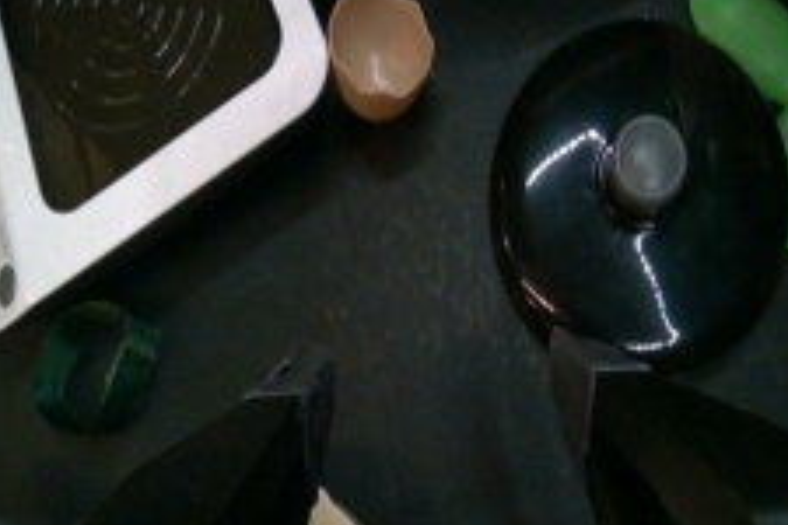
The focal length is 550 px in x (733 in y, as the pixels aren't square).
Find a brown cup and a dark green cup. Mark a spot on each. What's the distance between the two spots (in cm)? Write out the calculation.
Brown cup: at (383, 54), depth ~ 24.3 cm
Dark green cup: at (99, 369), depth ~ 24.7 cm
Gap across the image ~ 16.6 cm
Depth gap = 24.7 - 24.3 = 0.4 cm
Distance = sqrt(gap across the image**2 + depth gap**2) = sqrt(16.6**2 + 0.4**2) = 16.6 cm
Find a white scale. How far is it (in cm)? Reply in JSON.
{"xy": [124, 33], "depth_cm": 24.6}
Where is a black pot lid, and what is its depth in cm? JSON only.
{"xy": [649, 187], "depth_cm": 20.5}
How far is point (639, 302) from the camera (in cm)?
21.4
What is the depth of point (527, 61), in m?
0.257
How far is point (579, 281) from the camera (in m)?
0.219
